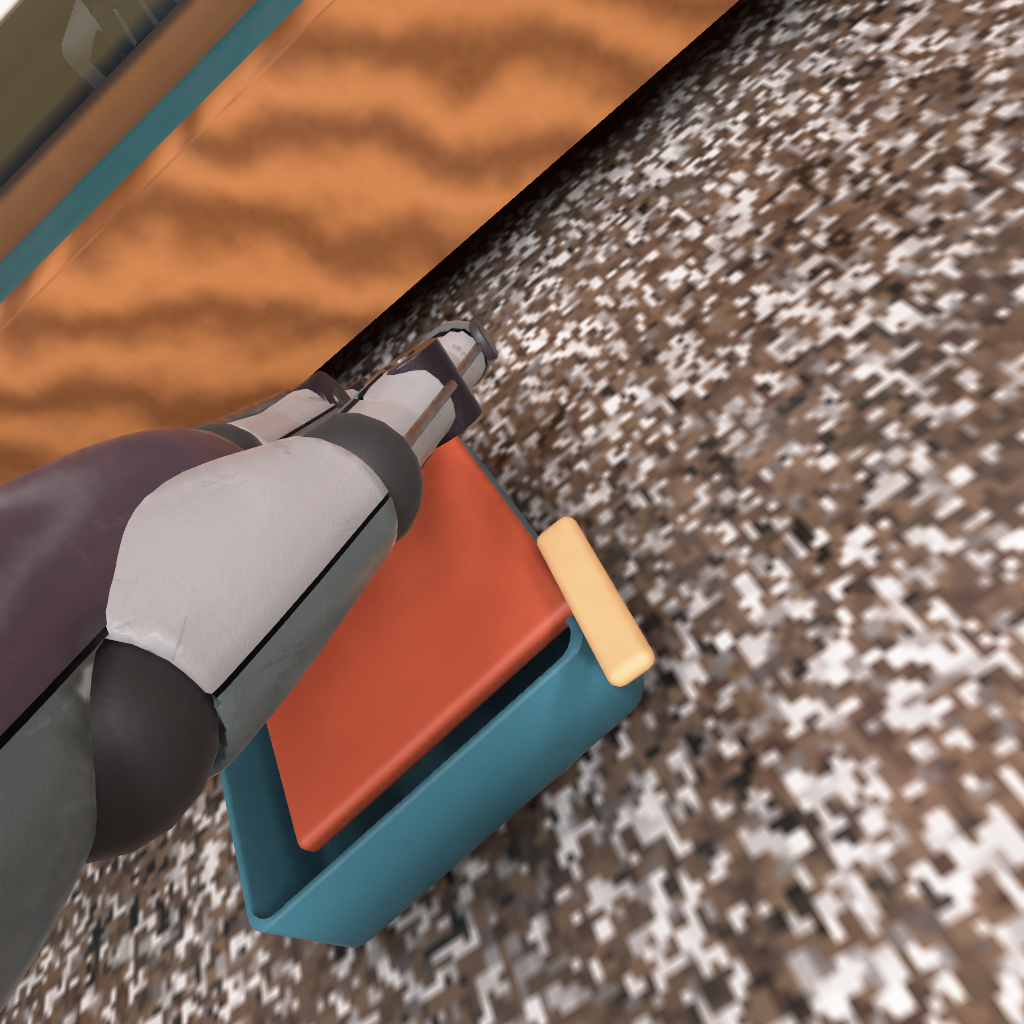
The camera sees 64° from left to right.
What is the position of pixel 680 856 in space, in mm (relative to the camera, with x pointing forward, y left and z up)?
(201, -42, -85)

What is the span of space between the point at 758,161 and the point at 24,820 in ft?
1.075

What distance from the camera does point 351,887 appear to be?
21.5 centimetres

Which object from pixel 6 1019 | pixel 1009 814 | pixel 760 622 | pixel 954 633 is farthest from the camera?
pixel 6 1019

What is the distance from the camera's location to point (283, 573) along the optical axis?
93mm

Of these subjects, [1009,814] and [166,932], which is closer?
[1009,814]

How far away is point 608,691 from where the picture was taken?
0.214 metres

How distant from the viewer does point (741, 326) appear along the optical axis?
277mm

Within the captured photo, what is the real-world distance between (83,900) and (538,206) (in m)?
0.358

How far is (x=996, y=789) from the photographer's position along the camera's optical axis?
0.562 ft

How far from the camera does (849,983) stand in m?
0.169

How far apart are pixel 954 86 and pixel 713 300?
0.349 ft

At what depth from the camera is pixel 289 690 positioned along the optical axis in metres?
0.096

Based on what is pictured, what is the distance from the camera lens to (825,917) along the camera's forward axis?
0.177 meters

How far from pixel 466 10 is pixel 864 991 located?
0.321 meters

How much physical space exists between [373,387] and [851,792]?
14.1cm

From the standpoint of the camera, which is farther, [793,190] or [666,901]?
[793,190]

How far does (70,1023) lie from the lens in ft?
0.955

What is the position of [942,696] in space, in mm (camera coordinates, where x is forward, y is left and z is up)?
(186, -99, -42)

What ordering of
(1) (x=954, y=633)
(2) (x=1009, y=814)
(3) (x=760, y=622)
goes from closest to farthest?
(2) (x=1009, y=814) < (1) (x=954, y=633) < (3) (x=760, y=622)

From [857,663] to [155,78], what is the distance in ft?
1.194

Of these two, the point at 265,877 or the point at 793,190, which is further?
the point at 793,190

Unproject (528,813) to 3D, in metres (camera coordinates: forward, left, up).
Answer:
(0.230, -0.005, -0.086)
